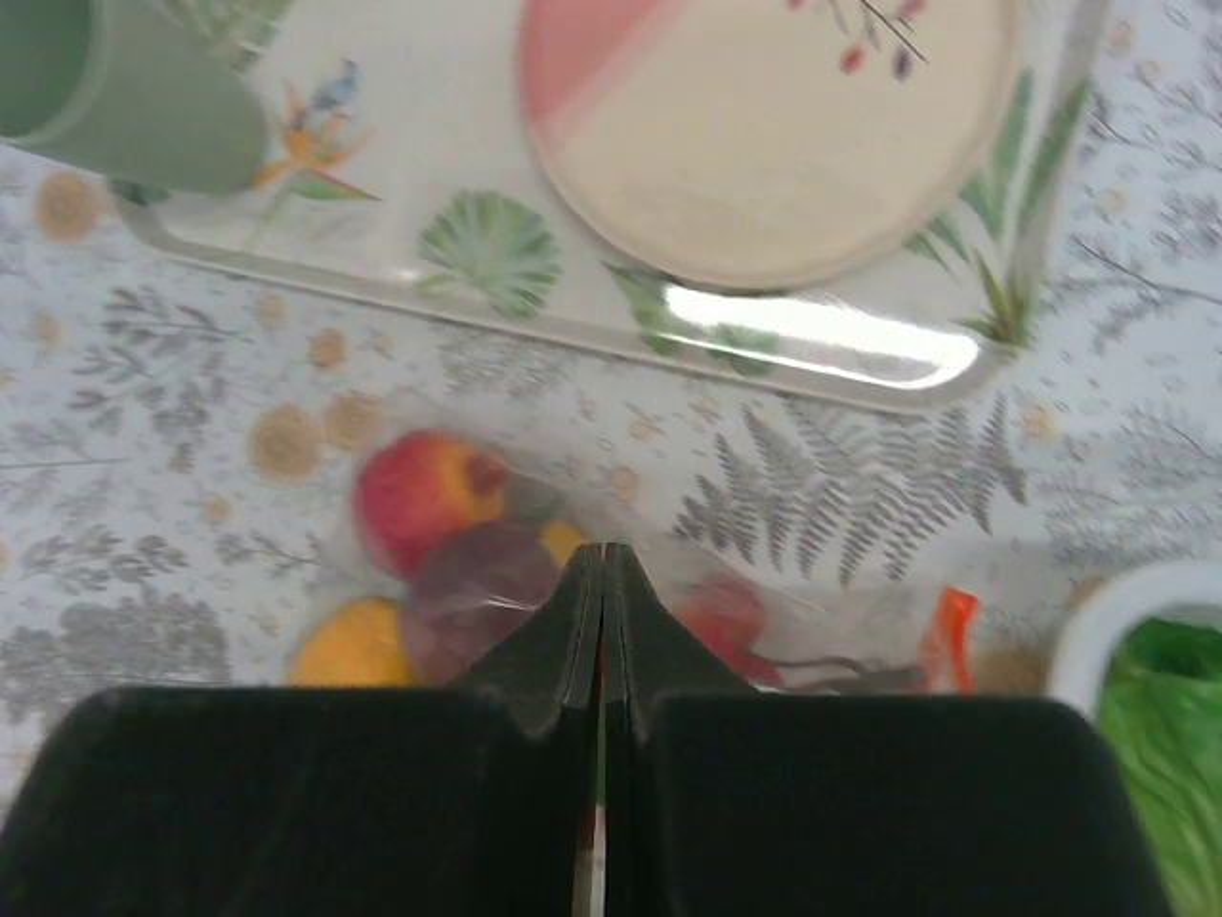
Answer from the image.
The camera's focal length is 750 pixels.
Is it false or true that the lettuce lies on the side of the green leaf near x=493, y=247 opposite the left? True
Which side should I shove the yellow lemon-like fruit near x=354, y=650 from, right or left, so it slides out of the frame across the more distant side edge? Left
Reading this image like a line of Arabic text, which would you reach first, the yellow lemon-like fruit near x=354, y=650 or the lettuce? The lettuce
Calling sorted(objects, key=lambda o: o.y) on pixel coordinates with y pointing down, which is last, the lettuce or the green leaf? The lettuce
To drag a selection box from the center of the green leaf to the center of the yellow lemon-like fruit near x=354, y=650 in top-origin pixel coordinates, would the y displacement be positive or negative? Positive
